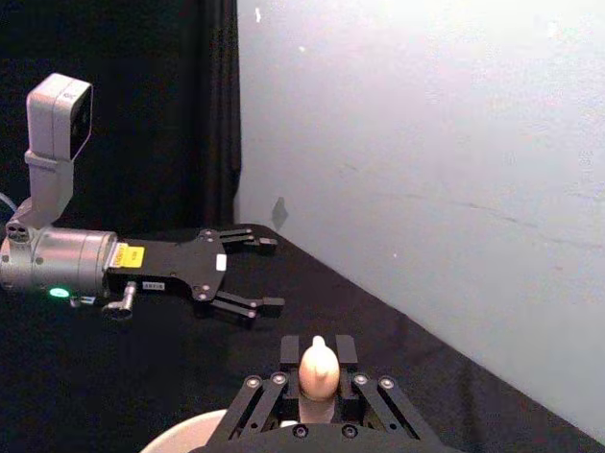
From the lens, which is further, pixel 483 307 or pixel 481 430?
pixel 483 307

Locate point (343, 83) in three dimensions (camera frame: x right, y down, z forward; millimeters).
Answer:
(65, -228, 599)

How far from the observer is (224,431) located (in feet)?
0.355

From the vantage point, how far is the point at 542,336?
15.25 inches

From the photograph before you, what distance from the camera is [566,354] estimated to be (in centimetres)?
37.0

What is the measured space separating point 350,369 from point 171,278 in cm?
21.6

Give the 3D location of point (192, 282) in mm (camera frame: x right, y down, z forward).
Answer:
(-92, 47, 315)

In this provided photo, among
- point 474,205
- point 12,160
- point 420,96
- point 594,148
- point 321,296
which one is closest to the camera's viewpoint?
point 594,148

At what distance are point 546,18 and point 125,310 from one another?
0.454m

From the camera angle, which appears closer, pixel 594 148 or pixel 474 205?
pixel 594 148

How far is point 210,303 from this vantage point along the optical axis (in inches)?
12.14

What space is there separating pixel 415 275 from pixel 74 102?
1.445 ft

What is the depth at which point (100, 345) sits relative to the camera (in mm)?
433

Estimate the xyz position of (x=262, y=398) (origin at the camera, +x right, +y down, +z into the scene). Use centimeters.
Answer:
(-1.3, 5.7, 12.3)

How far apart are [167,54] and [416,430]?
90.2 cm

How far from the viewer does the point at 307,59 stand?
2.198 ft

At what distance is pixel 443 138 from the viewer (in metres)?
0.460

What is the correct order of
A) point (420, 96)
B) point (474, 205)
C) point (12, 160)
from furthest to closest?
point (12, 160), point (420, 96), point (474, 205)

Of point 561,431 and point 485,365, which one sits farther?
point 485,365

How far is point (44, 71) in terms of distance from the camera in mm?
721

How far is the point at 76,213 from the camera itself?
817 mm

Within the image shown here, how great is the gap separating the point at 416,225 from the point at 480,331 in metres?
0.153

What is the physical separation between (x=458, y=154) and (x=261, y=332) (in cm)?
32.4
